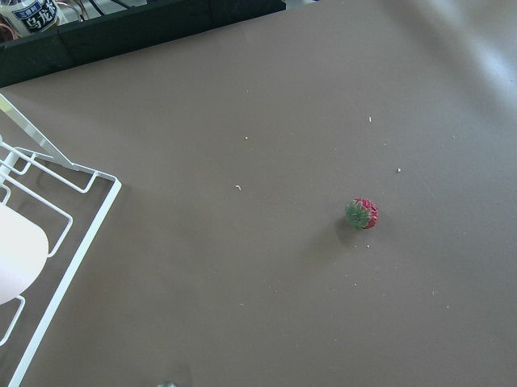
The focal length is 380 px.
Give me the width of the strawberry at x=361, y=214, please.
3.1 centimeters.
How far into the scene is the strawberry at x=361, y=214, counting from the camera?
36.4 centimeters.
